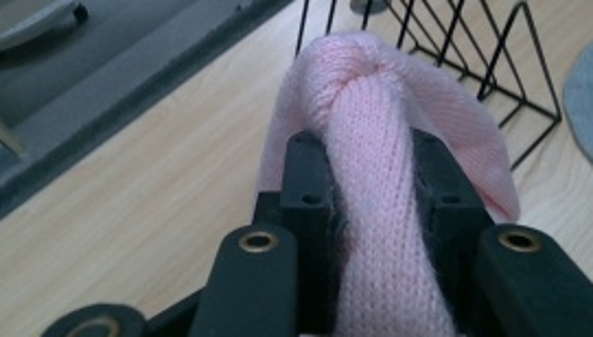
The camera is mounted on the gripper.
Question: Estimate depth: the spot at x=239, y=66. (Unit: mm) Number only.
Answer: 527

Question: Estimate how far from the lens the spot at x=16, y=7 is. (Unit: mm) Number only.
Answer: 1227

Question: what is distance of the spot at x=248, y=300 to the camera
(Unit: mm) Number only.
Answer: 62

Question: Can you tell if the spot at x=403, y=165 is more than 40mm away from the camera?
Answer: Yes

